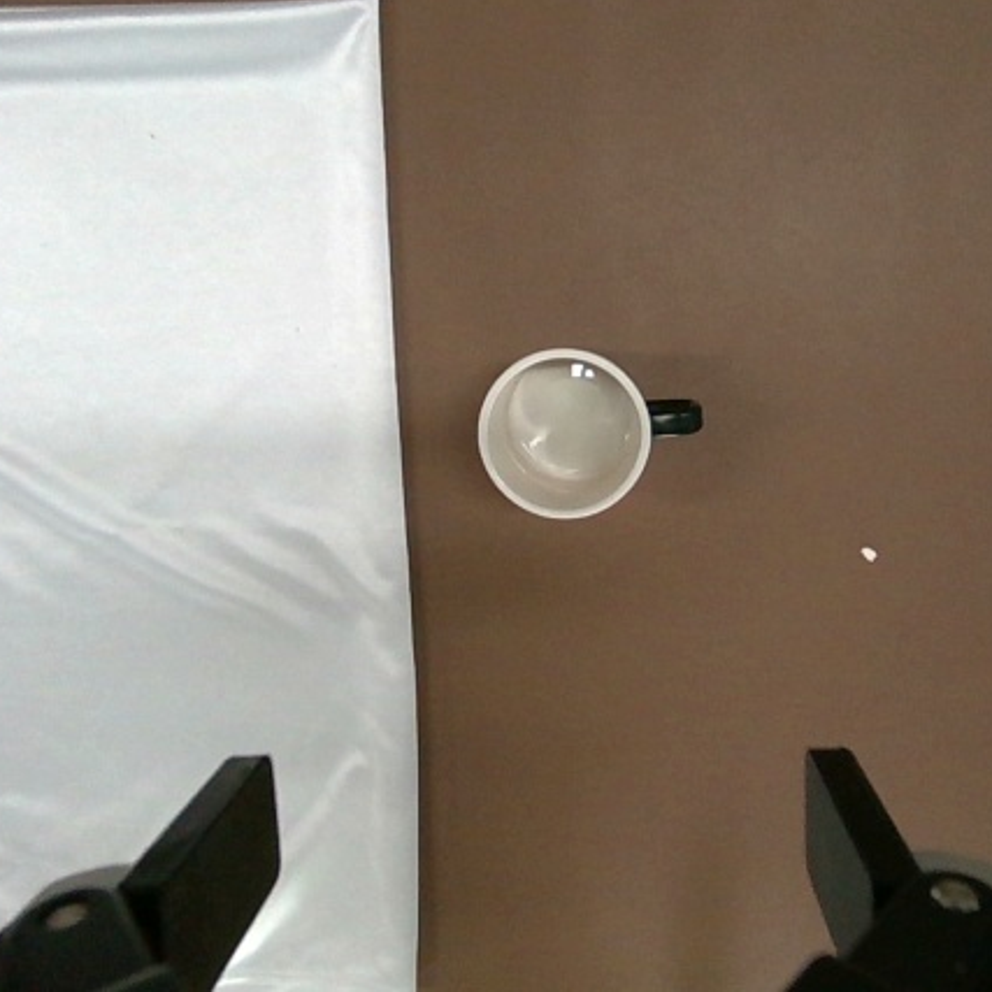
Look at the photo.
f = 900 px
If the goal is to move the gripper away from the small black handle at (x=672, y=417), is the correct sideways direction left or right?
left

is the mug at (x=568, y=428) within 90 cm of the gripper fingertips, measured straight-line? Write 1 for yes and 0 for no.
1

